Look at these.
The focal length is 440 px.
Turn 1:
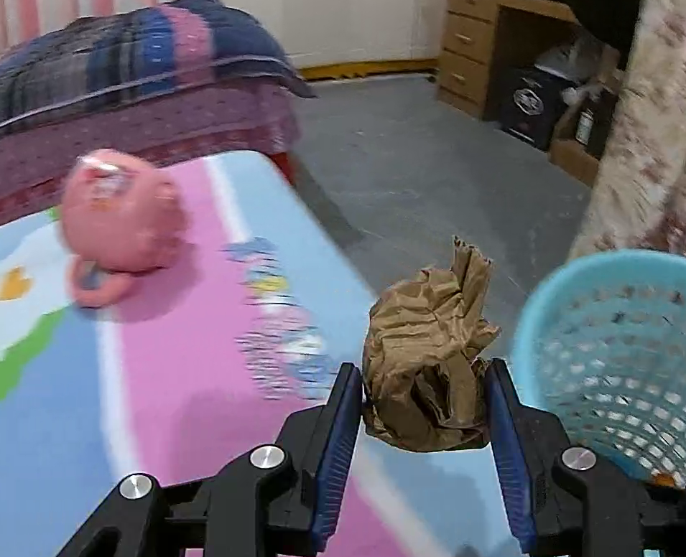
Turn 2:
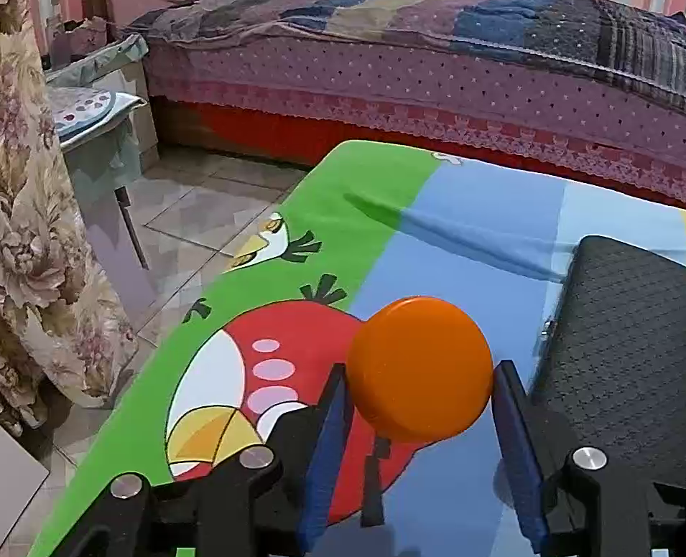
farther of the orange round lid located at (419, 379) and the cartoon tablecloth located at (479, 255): the cartoon tablecloth
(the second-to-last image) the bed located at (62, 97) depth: 0.789m
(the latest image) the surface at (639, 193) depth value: 0.810m
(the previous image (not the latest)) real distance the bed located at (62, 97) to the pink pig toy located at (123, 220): 0.819m
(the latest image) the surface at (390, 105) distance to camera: 0.999m
